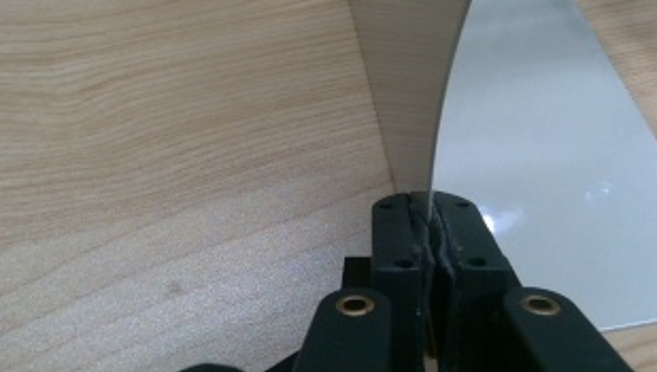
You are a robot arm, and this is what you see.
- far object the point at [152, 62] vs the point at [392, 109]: the point at [152, 62]
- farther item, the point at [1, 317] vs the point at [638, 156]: the point at [638, 156]
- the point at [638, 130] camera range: 138 mm
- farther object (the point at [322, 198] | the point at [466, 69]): the point at [466, 69]
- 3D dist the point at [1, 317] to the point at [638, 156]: 171 mm
